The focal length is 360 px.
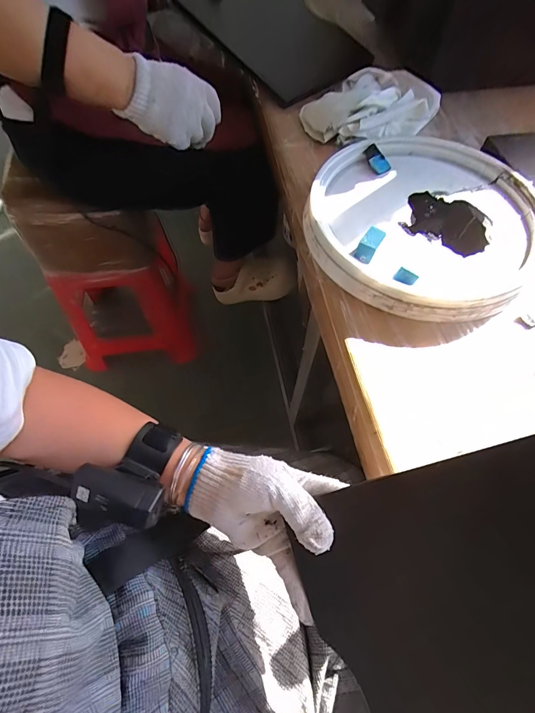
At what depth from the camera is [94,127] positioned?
58.7 cm

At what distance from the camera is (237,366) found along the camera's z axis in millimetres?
1416

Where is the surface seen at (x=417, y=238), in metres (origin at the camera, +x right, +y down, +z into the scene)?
(0.184, -0.144, 0.458)

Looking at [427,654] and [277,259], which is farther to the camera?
[277,259]

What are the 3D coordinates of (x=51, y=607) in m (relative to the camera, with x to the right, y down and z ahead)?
(-0.099, 0.115, 0.156)

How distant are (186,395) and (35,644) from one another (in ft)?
4.257

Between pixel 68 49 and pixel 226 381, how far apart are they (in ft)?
3.730

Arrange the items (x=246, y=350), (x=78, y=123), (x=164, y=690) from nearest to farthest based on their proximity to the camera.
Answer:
(x=164, y=690) < (x=78, y=123) < (x=246, y=350)

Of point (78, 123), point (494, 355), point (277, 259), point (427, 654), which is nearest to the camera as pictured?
point (494, 355)

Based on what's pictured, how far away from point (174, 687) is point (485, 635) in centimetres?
44.5

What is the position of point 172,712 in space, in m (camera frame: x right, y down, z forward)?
(-0.070, 0.263, 0.246)

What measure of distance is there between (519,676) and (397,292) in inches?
19.47

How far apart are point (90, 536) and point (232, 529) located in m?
0.117

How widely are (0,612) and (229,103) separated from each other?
0.753 meters

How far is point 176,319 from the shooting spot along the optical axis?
1188mm

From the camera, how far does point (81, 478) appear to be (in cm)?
27.0

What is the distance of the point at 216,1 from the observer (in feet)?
2.138

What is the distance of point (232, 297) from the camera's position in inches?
42.95

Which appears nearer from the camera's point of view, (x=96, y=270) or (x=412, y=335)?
(x=412, y=335)

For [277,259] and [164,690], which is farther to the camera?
[277,259]

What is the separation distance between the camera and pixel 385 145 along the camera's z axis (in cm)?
53.2

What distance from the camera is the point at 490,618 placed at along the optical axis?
479 millimetres

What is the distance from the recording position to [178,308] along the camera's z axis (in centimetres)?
115.7
